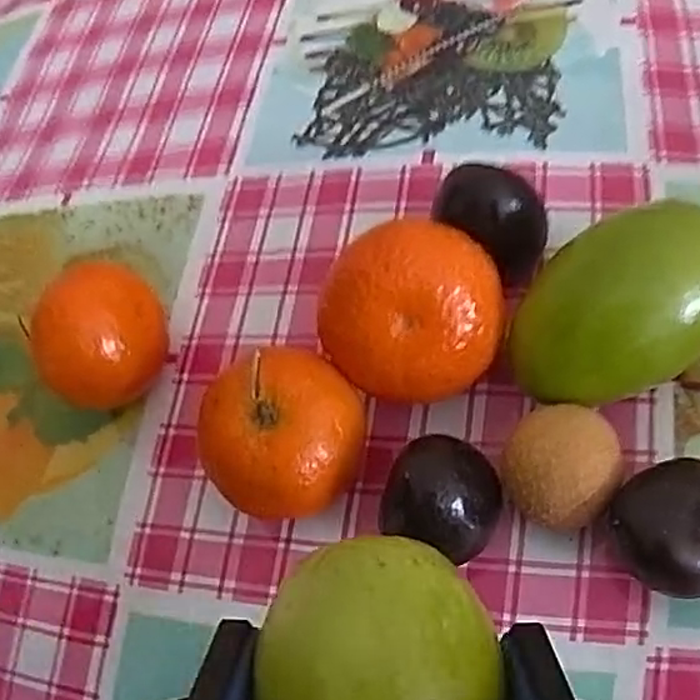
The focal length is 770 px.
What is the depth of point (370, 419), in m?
0.182
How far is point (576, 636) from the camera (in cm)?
15.2
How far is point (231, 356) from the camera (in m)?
0.198
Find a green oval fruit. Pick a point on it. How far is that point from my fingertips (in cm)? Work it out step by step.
Where the fingertips would meet: pixel (378, 650), depth ~ 12.9 cm
Green oval fruit: pixel (645, 294), depth ~ 14.4 cm
Forward = object depth - fingertip depth = 14.4 - 12.9 = 1.5 cm
Right of the fingertips ~ 5.3 cm
Down from the fingertips ~ -6.5 cm
Straight-line distance = sqrt(forward**2 + right**2 + down**2) = sqrt(1.5**2 + 5.3**2 + (-6.5)**2) = 8.5 cm
